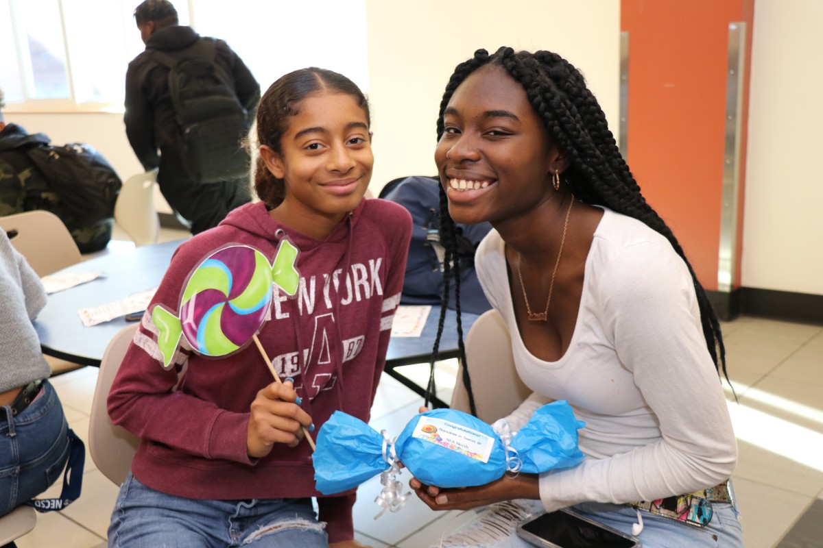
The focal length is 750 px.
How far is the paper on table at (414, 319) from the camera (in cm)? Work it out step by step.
Endpoints: (391, 336), (432, 307)
Actual span ≈ 15.0 cm
Span in the image = √((432 - 391)² + (336 - 307)²) = 50 px
Distance from the camera = focal length × actual span / span in the image = 750 × 15.0 / 50 = 225.0 cm
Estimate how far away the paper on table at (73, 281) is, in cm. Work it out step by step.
Endpoints: (44, 288), (99, 273)
Actual span ≈ 20.9 cm
Span in the image = √((99 - 44)² + (288 - 273)²) = 57 px
Distance from the camera = focal length × actual span / span in the image = 750 × 20.9 / 57 = 275.0 cm
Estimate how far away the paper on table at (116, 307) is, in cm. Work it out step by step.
Endpoints: (78, 315), (155, 293)
Actual span ≈ 24.9 cm
Span in the image = √((155 - 78)² + (315 - 293)²) = 80 px
Distance from the camera = focal length × actual span / span in the image = 750 × 24.9 / 80 = 233.4 cm
